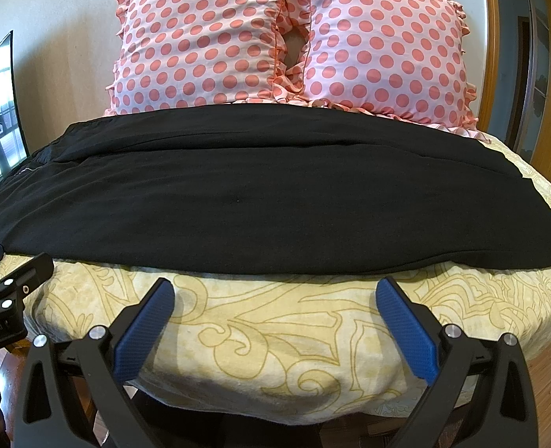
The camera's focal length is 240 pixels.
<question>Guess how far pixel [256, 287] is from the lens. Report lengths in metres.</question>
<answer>0.116 metres</answer>
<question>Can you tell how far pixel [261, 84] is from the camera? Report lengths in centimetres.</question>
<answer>42.1 centimetres</answer>
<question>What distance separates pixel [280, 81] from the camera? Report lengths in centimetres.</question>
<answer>43.1 centimetres</answer>
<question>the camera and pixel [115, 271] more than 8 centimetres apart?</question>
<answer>yes</answer>
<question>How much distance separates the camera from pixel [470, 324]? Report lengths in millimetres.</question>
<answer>91 millimetres</answer>
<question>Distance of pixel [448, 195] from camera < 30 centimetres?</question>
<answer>yes</answer>
